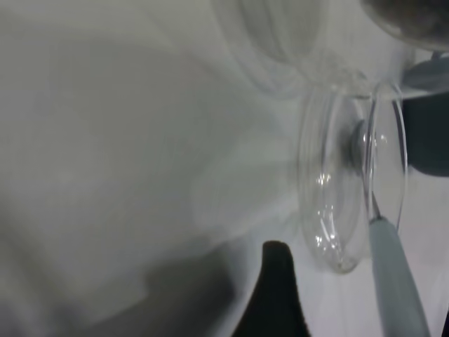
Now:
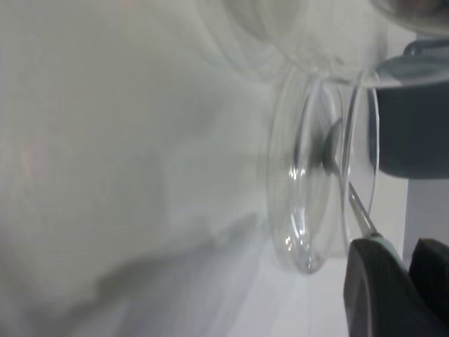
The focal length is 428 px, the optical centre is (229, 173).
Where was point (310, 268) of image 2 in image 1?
[344, 268]
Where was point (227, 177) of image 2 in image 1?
[259, 183]
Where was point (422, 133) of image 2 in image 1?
out of view
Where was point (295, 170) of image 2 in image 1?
[321, 174]
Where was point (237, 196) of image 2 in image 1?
[269, 200]
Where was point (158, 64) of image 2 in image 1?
[196, 94]
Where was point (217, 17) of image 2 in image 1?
[243, 50]
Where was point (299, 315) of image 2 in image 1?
[338, 311]
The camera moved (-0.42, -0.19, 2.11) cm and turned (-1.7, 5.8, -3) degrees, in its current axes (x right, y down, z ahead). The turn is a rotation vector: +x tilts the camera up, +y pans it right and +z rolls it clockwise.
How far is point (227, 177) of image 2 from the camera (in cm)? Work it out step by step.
In image 1: (259, 183)
Lens distortion: small
Without the rotation = (259, 183) rotated by (1.7, -5.8, 3) degrees = (215, 171)
Disparity in x = 215 - 227 = -12 px
Pixels from centre = 215 - 229 = -14 px
Depth = (focal length * move right - pixels from centre * move ahead) / disparity = (428 * (-0.42) - (-14) * 2.11) / (-12) = (-179.76 - (-29.54)) / (-12) = -150.22 / (-12) = 12.5 cm
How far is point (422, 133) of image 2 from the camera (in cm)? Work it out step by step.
In image 1: out of view, so can't triangulate
Depth: about 31.4 cm
